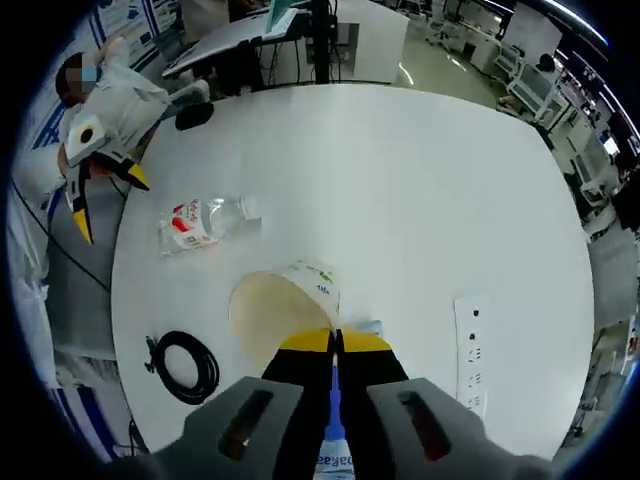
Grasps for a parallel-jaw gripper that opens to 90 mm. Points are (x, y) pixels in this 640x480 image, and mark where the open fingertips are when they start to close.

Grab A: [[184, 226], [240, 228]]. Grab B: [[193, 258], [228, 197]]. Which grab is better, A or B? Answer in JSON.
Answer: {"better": "B", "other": "finger_hits_object"}

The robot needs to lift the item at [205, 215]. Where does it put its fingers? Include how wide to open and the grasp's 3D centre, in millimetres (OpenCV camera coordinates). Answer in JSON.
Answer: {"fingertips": [[206, 196], [210, 255]], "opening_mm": 85, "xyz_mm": [-155, -12, 234]}

